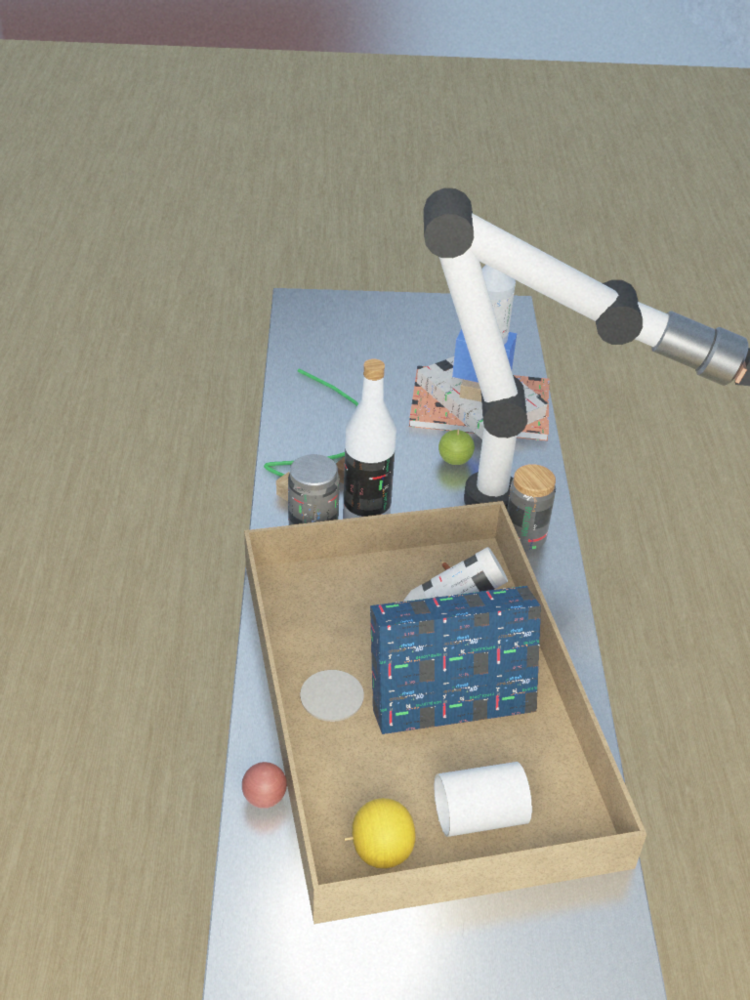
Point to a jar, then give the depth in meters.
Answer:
[312,490], 1.827 meters

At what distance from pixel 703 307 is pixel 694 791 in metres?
2.050

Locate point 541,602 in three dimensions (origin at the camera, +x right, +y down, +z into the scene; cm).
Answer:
(23.6, 14.4, 172.4)

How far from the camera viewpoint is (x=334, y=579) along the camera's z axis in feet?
6.029

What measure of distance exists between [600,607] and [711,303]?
1592mm

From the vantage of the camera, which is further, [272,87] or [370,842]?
[272,87]

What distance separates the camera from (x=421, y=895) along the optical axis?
1.427 meters

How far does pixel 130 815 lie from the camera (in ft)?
8.578

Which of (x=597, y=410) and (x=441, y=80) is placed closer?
(x=597, y=410)

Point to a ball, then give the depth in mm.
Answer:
(264, 784), 1501 mm

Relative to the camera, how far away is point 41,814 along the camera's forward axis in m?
2.607

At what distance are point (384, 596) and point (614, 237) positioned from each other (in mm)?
3100

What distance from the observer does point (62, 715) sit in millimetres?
2806

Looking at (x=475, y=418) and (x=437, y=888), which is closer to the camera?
(x=437, y=888)

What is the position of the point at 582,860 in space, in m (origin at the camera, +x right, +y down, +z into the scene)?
(0.248, 0.431, 1.454)

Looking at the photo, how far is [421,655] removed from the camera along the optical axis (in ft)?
5.143

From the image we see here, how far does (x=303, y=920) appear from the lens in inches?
56.08

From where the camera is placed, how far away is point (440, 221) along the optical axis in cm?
161.1

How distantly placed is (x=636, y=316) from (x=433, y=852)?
0.809m
